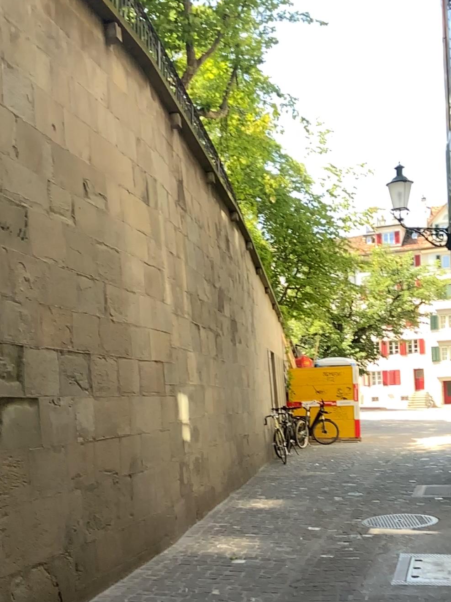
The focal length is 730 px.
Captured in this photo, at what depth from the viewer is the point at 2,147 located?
446cm

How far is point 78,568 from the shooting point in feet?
15.3

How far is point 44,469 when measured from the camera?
4416 millimetres

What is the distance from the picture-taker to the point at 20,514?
411 centimetres

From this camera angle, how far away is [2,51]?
474 centimetres

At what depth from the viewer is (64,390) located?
4768mm
